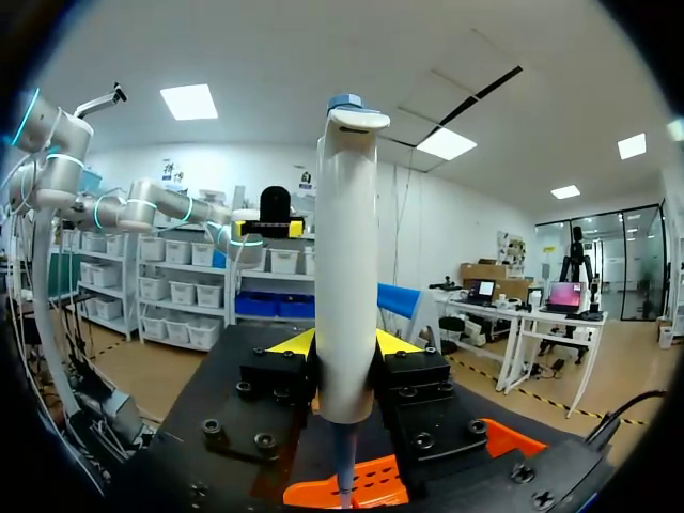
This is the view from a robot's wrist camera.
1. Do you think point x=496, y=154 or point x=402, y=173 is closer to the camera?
It looks like point x=496, y=154 is nearer.
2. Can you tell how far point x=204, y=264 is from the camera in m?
Maybe 1.97 meters.
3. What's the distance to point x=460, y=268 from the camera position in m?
Point x=460, y=268 sits about 3.42 meters away.
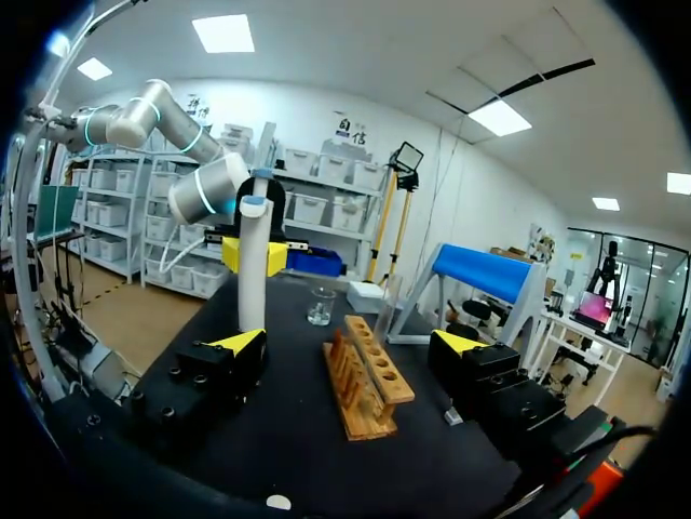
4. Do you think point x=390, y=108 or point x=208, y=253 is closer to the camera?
It looks like point x=208, y=253 is nearer.
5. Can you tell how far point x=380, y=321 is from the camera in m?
Maybe 0.31 meters.
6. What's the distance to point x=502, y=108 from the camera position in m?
Point x=502, y=108 sits about 1.63 meters away.
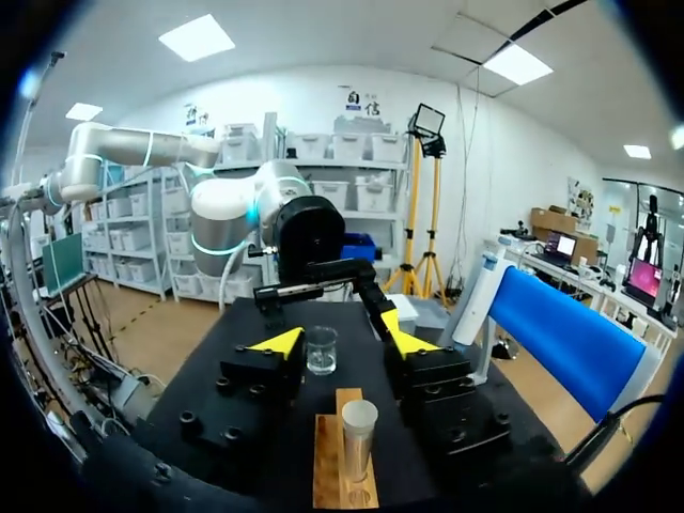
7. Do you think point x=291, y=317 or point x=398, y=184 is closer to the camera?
It looks like point x=291, y=317 is nearer.
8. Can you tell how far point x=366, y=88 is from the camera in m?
Maybe 1.99 meters.
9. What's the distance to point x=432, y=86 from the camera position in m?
Point x=432, y=86 sits about 1.98 meters away.
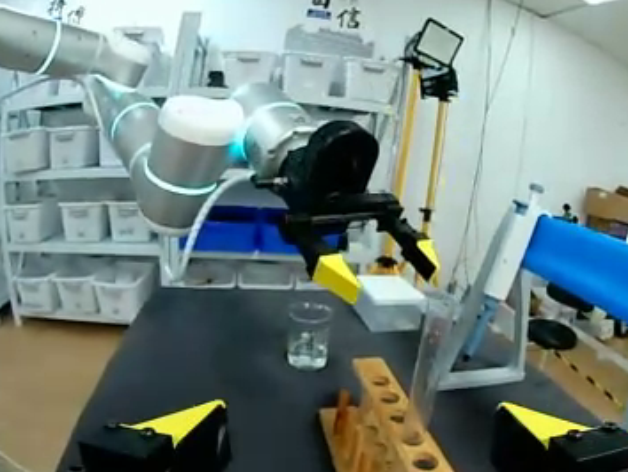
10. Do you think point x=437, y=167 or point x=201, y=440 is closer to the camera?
It looks like point x=201, y=440 is nearer.
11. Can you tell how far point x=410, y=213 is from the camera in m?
Maybe 2.59 meters.
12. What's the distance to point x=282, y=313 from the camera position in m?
Point x=282, y=313 sits about 0.72 meters away.
